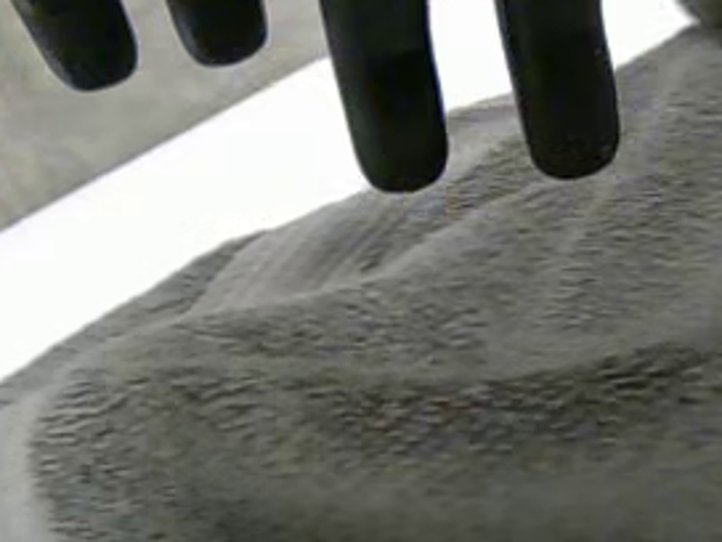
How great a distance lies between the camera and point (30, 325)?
0.540 m

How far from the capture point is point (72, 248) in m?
0.625

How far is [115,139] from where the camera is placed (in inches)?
29.80

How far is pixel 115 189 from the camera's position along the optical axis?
70.4cm

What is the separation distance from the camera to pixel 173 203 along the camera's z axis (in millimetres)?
630

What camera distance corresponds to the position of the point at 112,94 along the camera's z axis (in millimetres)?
753

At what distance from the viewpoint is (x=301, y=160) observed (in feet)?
2.010

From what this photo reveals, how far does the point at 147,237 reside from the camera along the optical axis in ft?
1.947

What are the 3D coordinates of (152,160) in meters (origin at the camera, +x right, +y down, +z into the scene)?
(-0.136, -0.072, 0.739)

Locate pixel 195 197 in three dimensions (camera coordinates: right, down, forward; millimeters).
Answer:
(-92, -41, 625)

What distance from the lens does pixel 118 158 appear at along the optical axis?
2.487 ft

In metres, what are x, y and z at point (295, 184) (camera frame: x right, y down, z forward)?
(-0.033, -0.045, 0.577)
